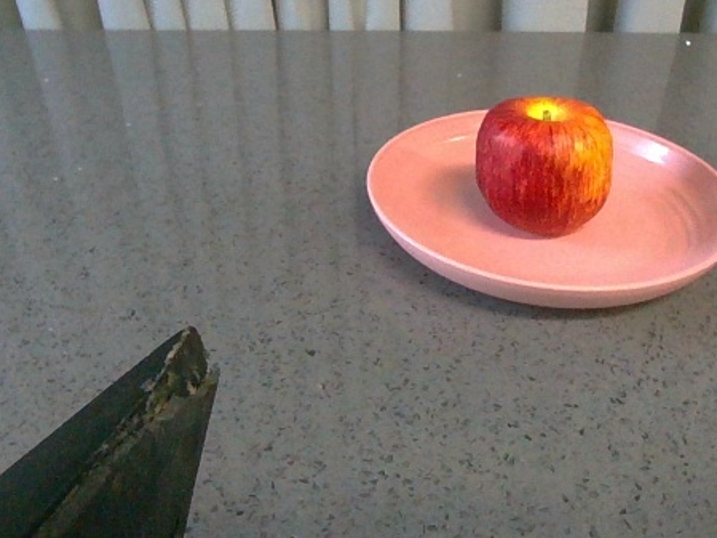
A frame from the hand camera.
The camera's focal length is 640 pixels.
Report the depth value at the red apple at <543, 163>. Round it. 30cm
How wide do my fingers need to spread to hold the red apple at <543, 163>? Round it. 7cm
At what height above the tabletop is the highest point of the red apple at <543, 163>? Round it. 7cm
